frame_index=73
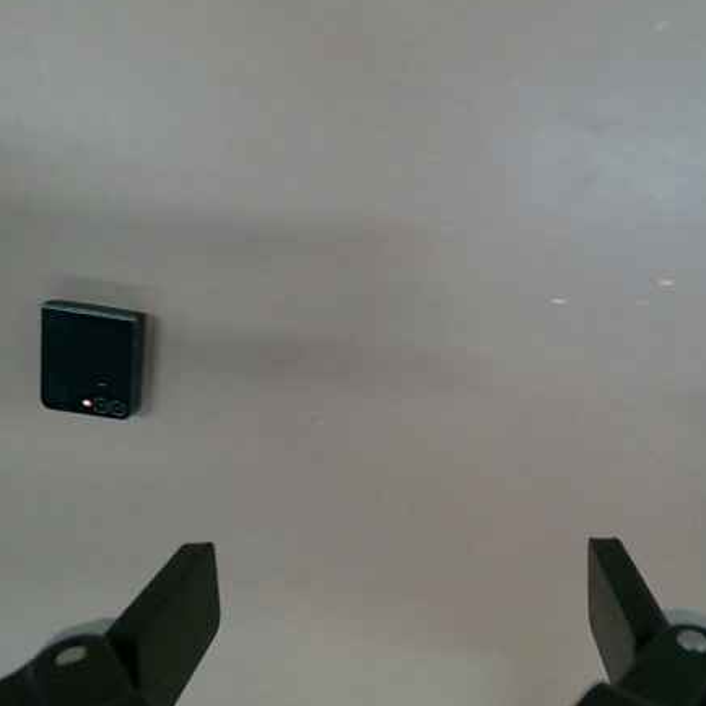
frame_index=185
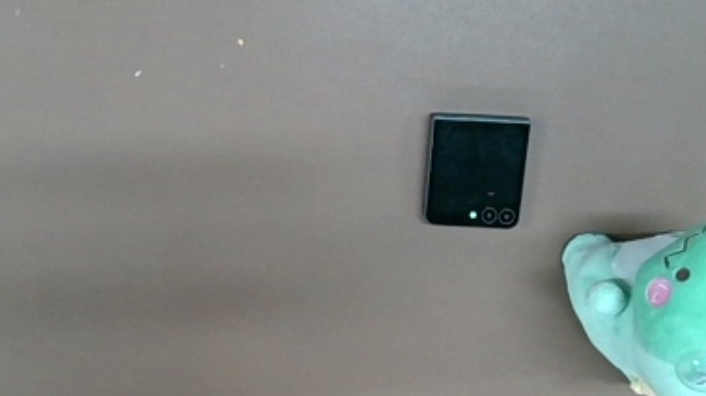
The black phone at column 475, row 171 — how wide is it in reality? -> 72 mm
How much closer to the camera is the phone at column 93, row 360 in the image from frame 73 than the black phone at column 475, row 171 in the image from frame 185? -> 72 mm
